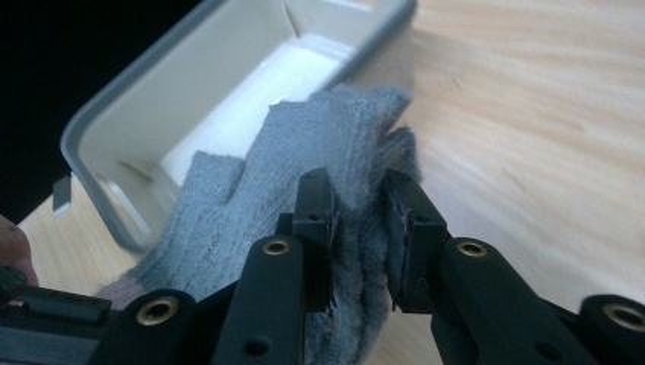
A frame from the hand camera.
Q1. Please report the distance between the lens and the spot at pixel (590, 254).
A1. 192 millimetres.

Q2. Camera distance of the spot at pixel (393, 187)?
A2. 94 millimetres.

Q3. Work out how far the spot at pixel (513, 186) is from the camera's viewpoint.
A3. 226 millimetres.

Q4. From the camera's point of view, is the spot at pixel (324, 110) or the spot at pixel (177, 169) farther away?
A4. The spot at pixel (177, 169).

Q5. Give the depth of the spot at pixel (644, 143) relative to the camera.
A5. 214 millimetres.

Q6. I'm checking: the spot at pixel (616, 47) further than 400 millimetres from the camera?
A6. No.

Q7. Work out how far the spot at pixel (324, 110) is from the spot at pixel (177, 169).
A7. 239 millimetres.

